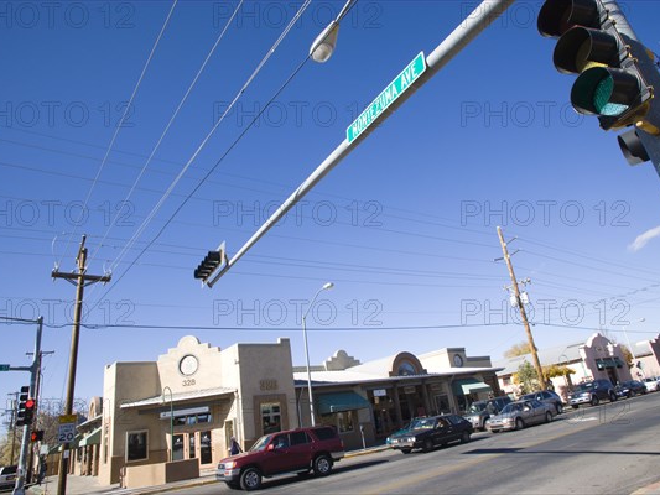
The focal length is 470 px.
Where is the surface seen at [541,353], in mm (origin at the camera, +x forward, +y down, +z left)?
(66402, 15195, -30368)

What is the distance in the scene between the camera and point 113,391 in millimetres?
29503

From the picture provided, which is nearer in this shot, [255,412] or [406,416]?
[255,412]

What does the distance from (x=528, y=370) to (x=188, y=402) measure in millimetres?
37460

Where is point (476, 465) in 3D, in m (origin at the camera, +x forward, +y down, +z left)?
(13.96, 6.58, -4.40)

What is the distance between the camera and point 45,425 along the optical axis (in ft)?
230

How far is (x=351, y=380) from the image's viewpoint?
108 feet

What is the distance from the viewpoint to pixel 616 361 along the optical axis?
192ft

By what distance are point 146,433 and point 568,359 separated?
1986 inches

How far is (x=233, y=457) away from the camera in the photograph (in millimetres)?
16657

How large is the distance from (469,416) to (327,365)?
17.4 metres

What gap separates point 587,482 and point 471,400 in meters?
33.7

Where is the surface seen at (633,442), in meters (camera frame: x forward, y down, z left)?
(14.15, 5.97, -9.29)

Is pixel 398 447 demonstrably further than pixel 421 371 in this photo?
No

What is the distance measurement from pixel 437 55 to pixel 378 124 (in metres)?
1.35

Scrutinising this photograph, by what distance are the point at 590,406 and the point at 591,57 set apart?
44.1 m

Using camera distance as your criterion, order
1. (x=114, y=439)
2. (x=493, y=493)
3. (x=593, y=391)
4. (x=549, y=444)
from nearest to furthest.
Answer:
(x=493, y=493)
(x=549, y=444)
(x=114, y=439)
(x=593, y=391)

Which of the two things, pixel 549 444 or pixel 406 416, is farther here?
pixel 406 416

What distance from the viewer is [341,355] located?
46646 mm

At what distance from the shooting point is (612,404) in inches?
1418

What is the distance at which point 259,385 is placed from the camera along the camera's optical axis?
29.1 meters

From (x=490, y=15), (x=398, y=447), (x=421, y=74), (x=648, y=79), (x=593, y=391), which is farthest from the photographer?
(x=593, y=391)

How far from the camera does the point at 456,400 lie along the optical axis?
131 ft
